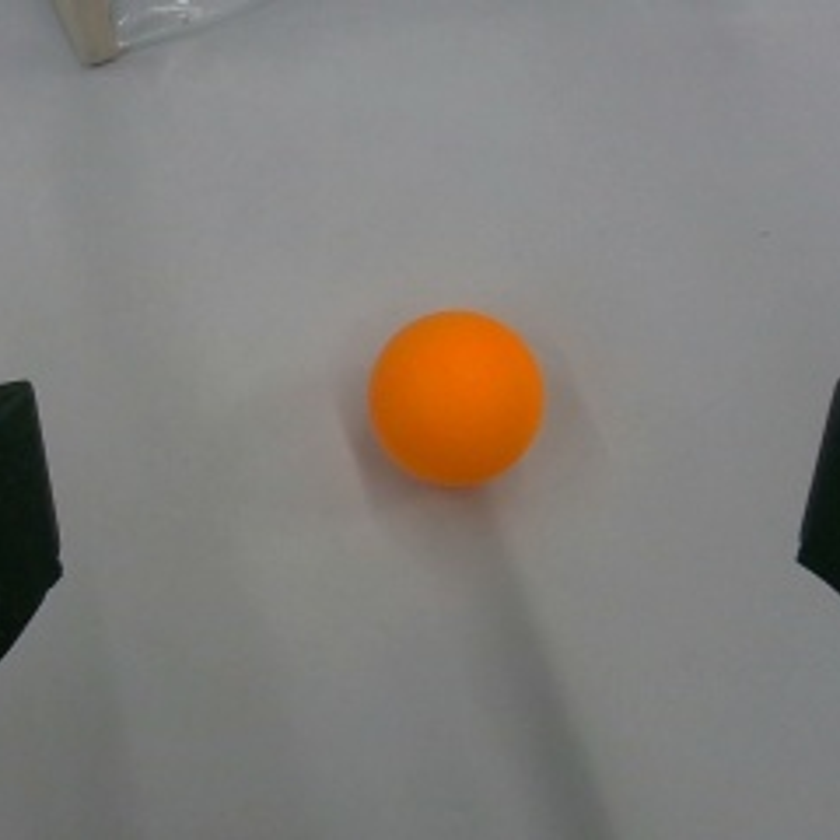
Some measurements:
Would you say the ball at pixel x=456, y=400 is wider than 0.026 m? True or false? true
